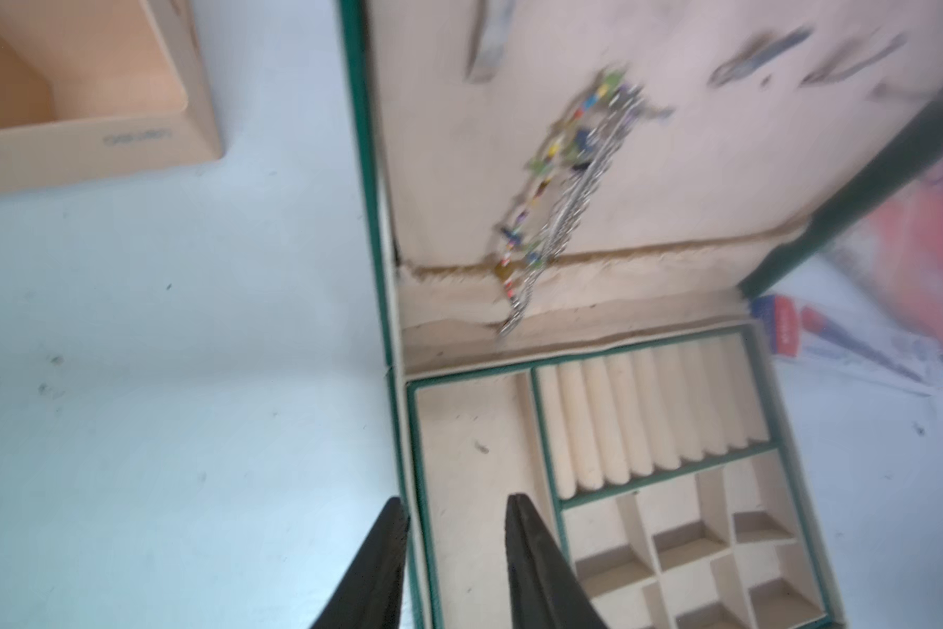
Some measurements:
<question>Which way and how far, on each of its three axes, should the hand travel to reach the box @ column 85, row 97? Give it in cm. A rough figure will do. Reply in plain English.</question>
<answer>It's 23 cm left, 10 cm up and 18 cm forward.</answer>
